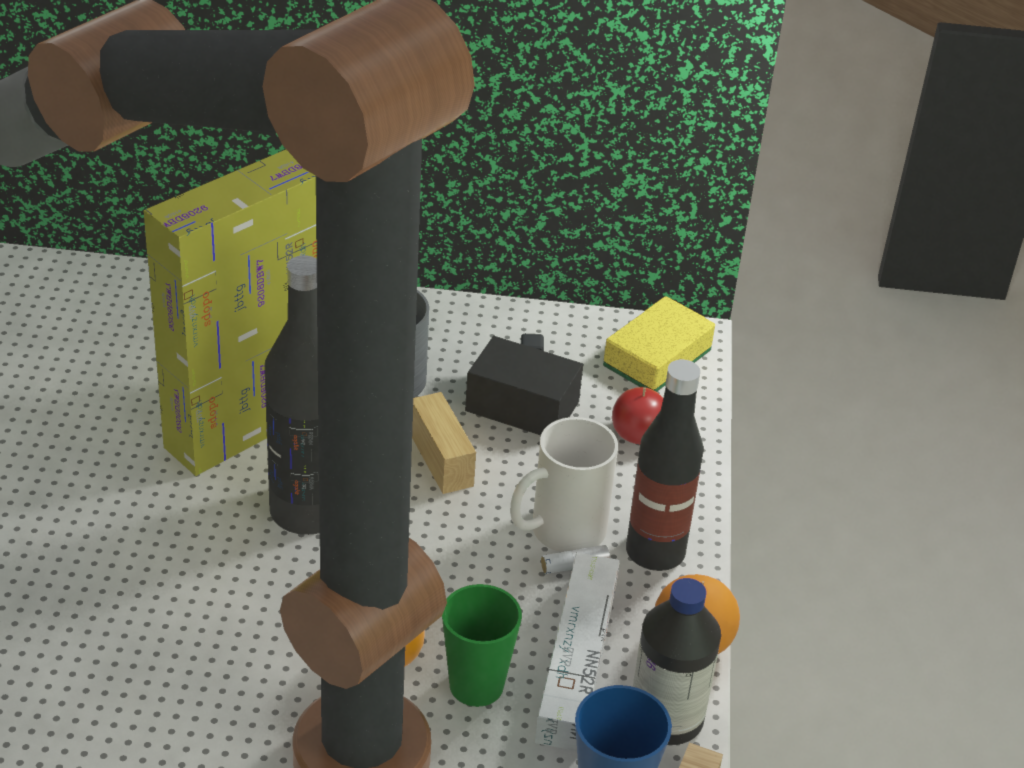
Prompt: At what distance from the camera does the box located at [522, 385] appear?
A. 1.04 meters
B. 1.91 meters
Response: B

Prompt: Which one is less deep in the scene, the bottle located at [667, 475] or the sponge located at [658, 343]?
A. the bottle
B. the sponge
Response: A

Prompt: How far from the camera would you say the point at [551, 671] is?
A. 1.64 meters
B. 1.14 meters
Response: A

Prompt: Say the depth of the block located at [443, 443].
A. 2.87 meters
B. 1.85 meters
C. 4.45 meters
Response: B

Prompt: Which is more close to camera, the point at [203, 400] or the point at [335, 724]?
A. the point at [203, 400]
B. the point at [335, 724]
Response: B

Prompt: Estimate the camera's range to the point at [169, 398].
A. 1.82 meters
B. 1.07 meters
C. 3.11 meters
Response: A

